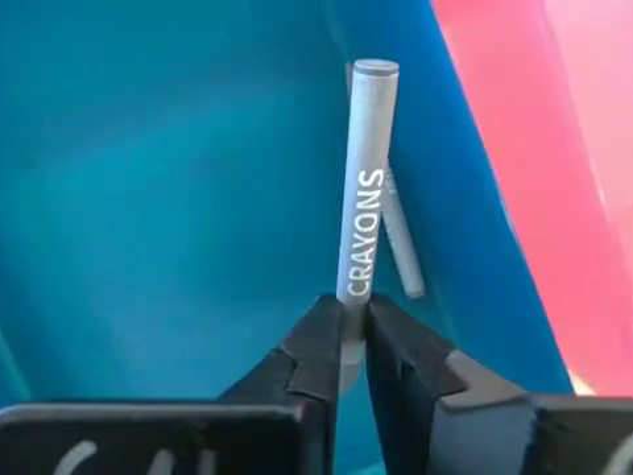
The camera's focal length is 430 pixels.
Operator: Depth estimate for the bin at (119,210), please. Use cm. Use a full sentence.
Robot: The camera sees the bin at (119,210) at a depth of 16.5 centimetres.
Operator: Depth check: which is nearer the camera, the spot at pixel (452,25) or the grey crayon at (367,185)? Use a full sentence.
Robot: Between the grey crayon at (367,185) and the spot at pixel (452,25), the nearer to the camera turns out to be the grey crayon at (367,185).
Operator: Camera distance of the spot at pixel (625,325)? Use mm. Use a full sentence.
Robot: The camera is separated from the spot at pixel (625,325) by 167 millimetres.
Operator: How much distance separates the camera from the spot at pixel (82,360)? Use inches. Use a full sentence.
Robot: The camera is separated from the spot at pixel (82,360) by 6.7 inches.
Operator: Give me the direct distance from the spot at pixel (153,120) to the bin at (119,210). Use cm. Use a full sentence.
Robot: From the spot at pixel (153,120) to the bin at (119,210) it is 3.7 centimetres.
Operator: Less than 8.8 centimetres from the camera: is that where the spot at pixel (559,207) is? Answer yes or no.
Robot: No
